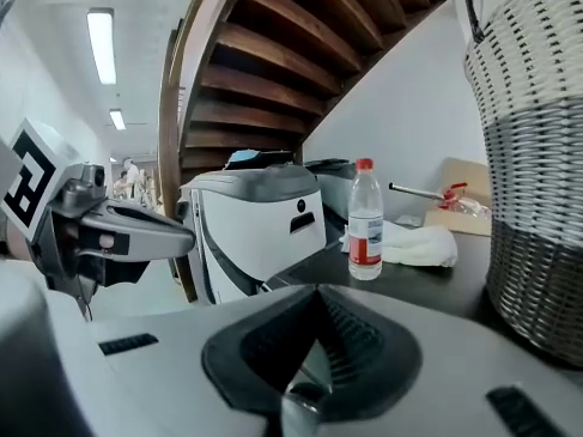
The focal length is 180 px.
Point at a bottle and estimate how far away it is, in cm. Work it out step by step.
Pixel: (366, 210)
Edges: (348, 219), (382, 219)
Apparent span = 382 - 348 = 34 px
True span ~ 5.9 cm
Depth = focal length * true span / apparent span = 180 * 5.9 / 34 = 31.2 cm
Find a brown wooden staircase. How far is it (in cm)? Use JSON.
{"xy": [297, 52], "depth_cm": 108.6}
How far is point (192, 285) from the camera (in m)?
1.28
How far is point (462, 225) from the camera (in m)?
0.54
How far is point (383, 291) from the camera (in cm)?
28.8
